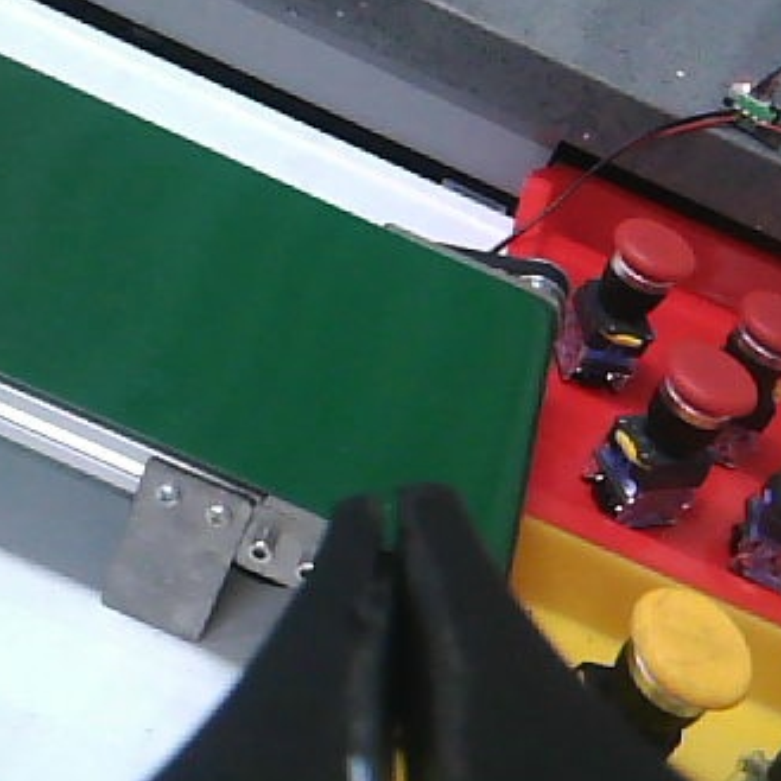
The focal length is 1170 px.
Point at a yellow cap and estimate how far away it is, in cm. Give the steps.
Pixel: (689, 661)
Edges: (691, 592), (691, 713)
Size in the image = 713 - 592 = 121 px
True size ≈ 3.6 cm
Depth = focal length · true size / size in the image = 1170 · 3.6 / 121 = 34.8 cm
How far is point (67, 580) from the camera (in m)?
0.376
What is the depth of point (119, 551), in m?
0.357
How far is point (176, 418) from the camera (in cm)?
34.4
